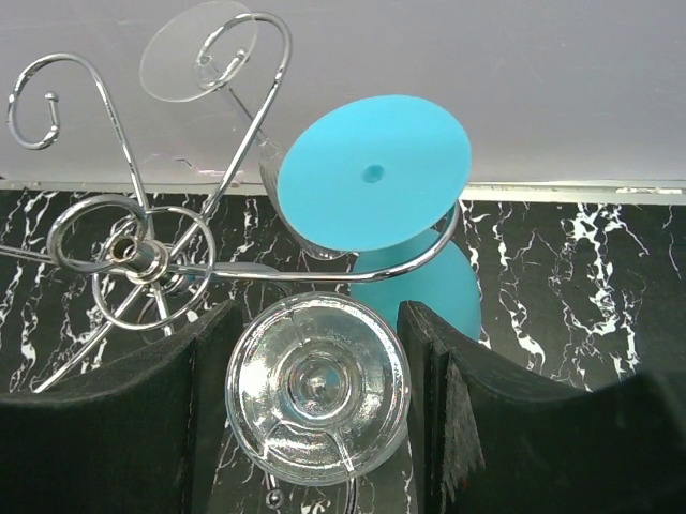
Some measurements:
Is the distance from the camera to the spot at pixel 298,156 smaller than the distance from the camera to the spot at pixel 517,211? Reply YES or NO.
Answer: YES
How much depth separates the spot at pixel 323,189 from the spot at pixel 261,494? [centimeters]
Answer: Roughly 27.2cm farther from the camera.
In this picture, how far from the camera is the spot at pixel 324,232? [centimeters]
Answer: The spot at pixel 324,232 sits about 15.0cm away.
